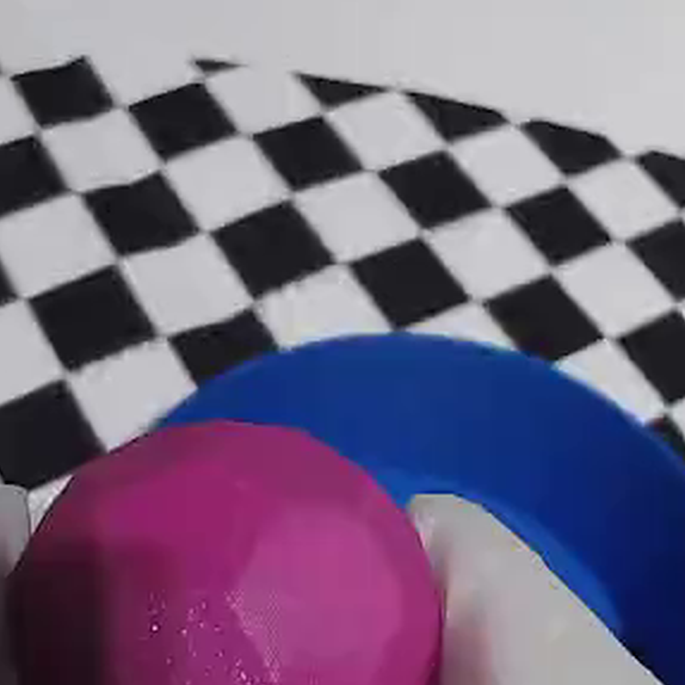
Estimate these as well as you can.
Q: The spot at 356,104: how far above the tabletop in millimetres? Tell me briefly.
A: It's 0 millimetres up.
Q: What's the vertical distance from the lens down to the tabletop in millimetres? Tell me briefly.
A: The camera is at 202 millimetres.
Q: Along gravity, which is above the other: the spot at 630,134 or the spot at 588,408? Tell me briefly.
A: It's the spot at 588,408.
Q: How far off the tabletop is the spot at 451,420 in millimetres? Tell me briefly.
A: Its height is 21 millimetres.
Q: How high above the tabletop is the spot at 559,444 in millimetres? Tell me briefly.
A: It's 26 millimetres up.
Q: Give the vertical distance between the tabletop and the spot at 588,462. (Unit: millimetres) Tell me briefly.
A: It's 27 millimetres up.
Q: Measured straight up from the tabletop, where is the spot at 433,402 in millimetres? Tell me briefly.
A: Its height is 25 millimetres.
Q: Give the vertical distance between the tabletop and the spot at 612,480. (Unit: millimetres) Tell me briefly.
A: It's 28 millimetres up.
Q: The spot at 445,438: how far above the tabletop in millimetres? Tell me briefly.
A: Its height is 15 millimetres.
